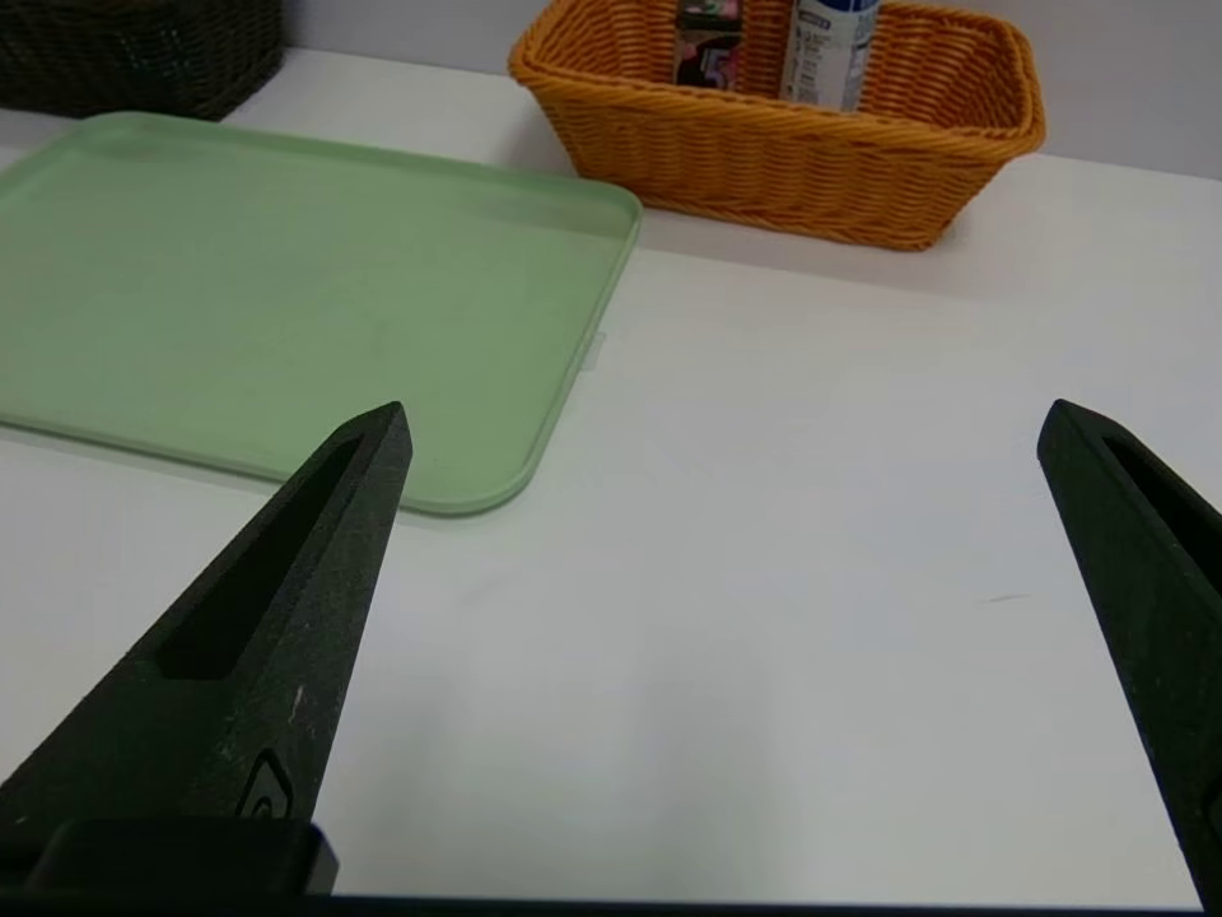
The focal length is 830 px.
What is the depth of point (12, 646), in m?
0.30
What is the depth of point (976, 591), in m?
0.33
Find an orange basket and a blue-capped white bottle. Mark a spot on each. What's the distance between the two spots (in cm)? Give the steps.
Orange basket: pixel (867, 176), depth ≈ 44.9 cm
Blue-capped white bottle: pixel (839, 42), depth ≈ 47.1 cm
Gap in the image plane ≈ 8.5 cm
Depth gap = 47.1 - 44.9 = 2.2 cm
Total distance = √(gap in the image plane² + depth gap²) = √(8.5² + 2.2²) = 8.8 cm
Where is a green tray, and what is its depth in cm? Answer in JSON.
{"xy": [200, 284], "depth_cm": 44.1}
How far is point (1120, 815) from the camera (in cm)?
27.1
